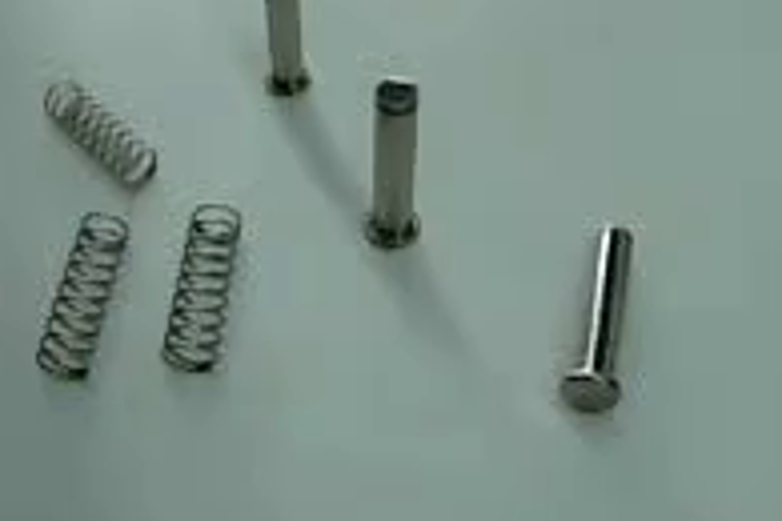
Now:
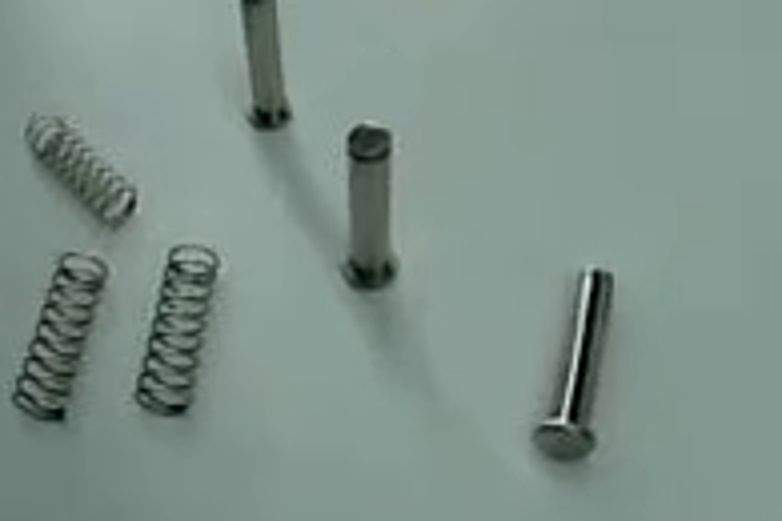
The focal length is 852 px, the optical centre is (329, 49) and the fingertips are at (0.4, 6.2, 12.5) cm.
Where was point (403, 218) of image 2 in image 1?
[422, 179]
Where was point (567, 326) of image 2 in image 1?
[588, 282]
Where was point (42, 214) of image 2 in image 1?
[62, 177]
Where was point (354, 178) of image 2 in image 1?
[381, 132]
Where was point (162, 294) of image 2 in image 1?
[185, 254]
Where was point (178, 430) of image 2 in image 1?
[202, 388]
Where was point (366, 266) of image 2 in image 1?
[389, 226]
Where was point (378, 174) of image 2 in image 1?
[404, 130]
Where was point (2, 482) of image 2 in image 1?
[22, 446]
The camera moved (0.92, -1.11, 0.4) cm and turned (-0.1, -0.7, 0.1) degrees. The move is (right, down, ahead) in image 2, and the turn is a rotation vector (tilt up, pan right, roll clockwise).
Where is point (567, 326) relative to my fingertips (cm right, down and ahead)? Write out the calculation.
Same point in image 1: (588, 282)
Lens distortion: too large to triangulate
Depth ≈ 23.6 cm
Right of the camera ≈ 7.0 cm
Down from the camera ≈ 8.2 cm
From the fingertips = (right, down, depth) - fingertips = (7.0, 8.2, 23.6) - (0.4, 6.2, 12.5) = (6.6, 2.0, 11.1) cm
Between the fingers? no
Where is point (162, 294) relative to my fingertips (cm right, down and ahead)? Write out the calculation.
Same point in image 1: (185, 254)
Lens distortion: too large to triangulate
Depth ≈ 24.7 cm
Right of the camera ≈ -5.1 cm
Down from the camera ≈ 7.4 cm
From the fingertips = (right, down, depth) - fingertips = (-5.1, 7.4, 24.7) - (0.4, 6.2, 12.5) = (-5.5, 1.2, 12.2) cm
Between the fingers? no
